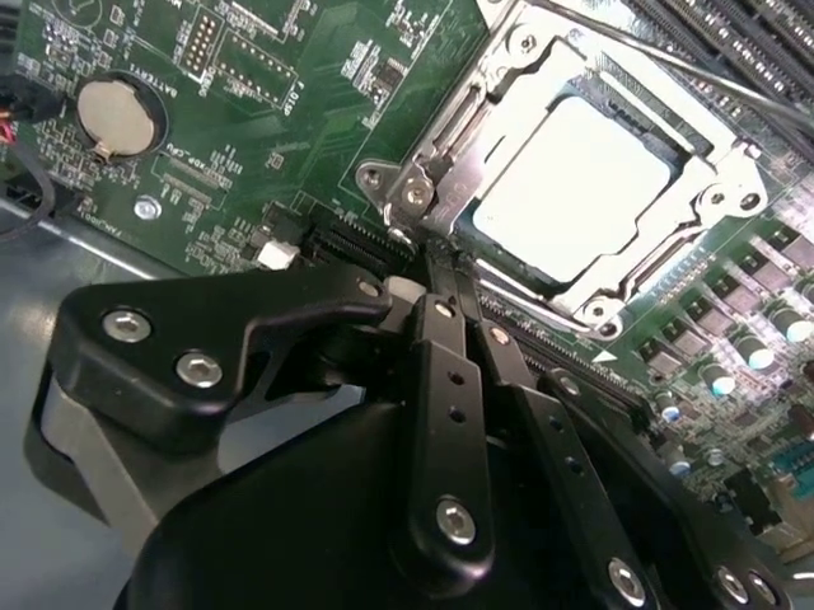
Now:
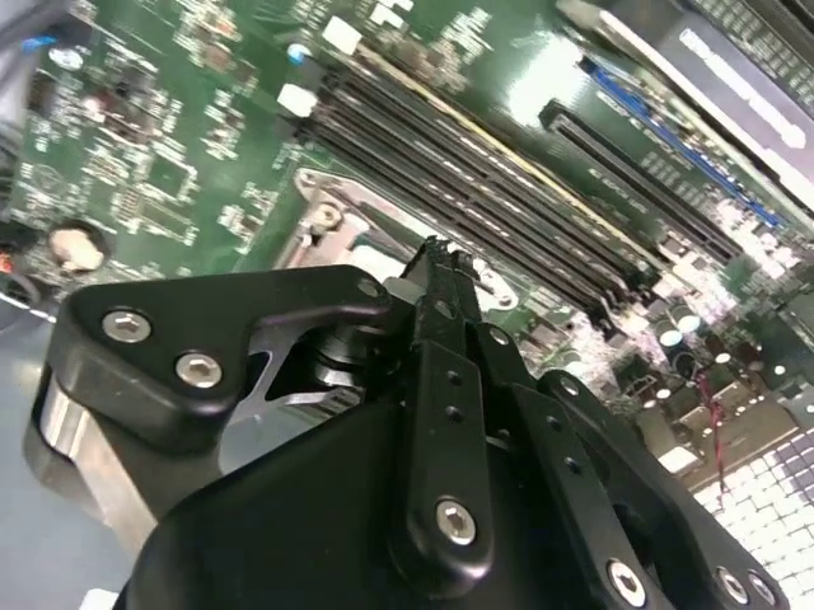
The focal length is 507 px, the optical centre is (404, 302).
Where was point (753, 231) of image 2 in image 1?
out of view
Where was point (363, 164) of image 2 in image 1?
out of view
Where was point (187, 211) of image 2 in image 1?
[292, 52]
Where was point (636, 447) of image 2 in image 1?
on the gripper
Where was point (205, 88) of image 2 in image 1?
out of view
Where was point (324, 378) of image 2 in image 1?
moved
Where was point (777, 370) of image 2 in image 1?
out of view
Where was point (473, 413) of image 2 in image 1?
on the gripper
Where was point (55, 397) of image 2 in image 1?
on the gripper
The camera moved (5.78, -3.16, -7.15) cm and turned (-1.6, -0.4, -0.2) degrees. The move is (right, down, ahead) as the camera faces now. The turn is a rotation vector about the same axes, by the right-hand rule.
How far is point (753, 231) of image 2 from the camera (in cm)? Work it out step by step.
Same point in image 1: out of view, so can't triangulate
Depth ≈ 18.9 cm
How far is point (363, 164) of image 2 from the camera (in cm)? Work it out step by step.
Same point in image 1: out of view, so can't triangulate
Depth ≈ 18.0 cm
